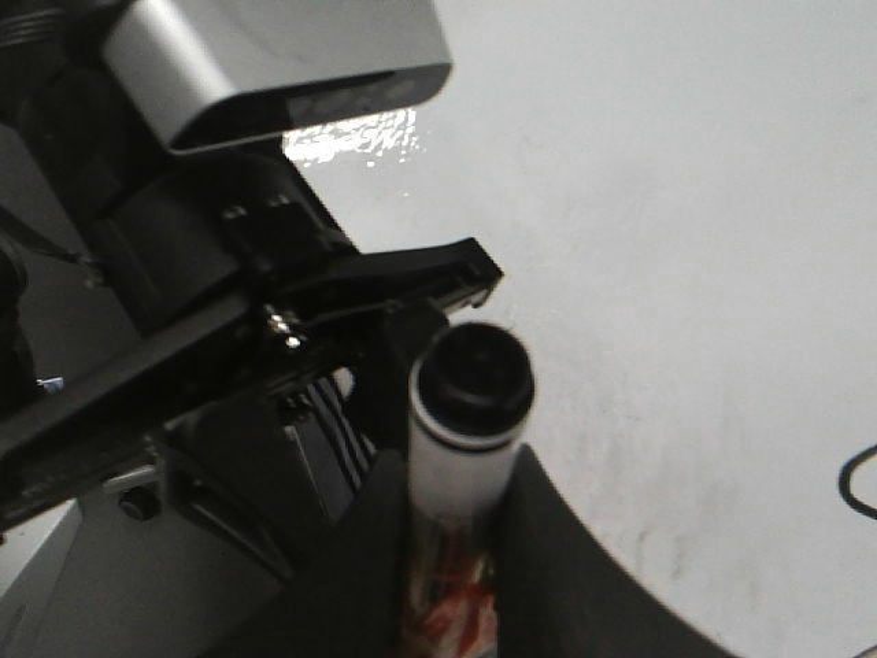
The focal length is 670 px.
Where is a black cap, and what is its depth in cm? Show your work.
Position in the image: (476, 387)
Edge pixels: (418, 379), (533, 379)
Size in the image = 533 − 418 = 115 px
True size ≈ 1.4 cm
Distance = focal length × true size / size in the image = 670 × 1.4 / 115 = 8.2 cm
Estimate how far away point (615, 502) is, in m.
0.274
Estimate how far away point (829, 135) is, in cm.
27.5
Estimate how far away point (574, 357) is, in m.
0.310
